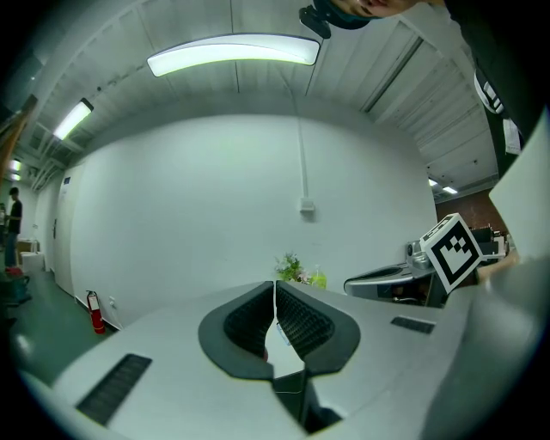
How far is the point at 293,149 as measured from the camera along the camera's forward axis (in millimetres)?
962

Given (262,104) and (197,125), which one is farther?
(262,104)

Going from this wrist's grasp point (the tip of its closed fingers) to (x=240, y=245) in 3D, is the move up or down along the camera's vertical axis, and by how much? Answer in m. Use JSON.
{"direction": "down", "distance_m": 0.134}

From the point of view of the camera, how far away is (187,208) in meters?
0.820

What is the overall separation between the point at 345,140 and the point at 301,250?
108.5cm

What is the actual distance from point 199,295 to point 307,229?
0.854 metres

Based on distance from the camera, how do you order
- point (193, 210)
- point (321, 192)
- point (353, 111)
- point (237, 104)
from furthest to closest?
1. point (353, 111)
2. point (237, 104)
3. point (321, 192)
4. point (193, 210)

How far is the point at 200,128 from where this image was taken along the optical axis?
945 mm

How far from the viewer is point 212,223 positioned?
81.8cm

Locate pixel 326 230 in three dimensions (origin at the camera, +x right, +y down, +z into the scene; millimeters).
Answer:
(372, 102, 871)

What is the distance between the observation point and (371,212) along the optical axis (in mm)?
928

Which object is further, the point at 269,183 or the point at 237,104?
the point at 237,104

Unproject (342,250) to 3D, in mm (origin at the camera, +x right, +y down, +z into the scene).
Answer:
(492, 246, 855)

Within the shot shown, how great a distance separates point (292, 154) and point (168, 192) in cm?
100.9

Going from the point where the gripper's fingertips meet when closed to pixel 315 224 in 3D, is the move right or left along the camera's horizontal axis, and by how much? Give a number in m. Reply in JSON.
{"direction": "right", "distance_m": 0.282}

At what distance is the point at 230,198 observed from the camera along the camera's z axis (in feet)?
2.812

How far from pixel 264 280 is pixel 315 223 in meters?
0.516

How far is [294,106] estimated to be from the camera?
3.478 ft

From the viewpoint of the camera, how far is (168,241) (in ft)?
2.521

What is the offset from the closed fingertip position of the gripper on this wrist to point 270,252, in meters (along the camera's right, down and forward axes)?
(-0.030, 0.178, 0.707)

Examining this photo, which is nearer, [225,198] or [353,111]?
[225,198]

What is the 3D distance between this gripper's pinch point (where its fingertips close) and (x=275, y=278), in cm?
76.3

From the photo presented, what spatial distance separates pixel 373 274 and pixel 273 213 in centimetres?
70.7

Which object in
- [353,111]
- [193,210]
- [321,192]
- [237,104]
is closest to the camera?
[193,210]

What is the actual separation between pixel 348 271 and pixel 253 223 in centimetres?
76.2

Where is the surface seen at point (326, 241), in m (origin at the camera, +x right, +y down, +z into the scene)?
(0.369, 0.172, 0.858)

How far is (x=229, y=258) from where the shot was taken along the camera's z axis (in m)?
0.790
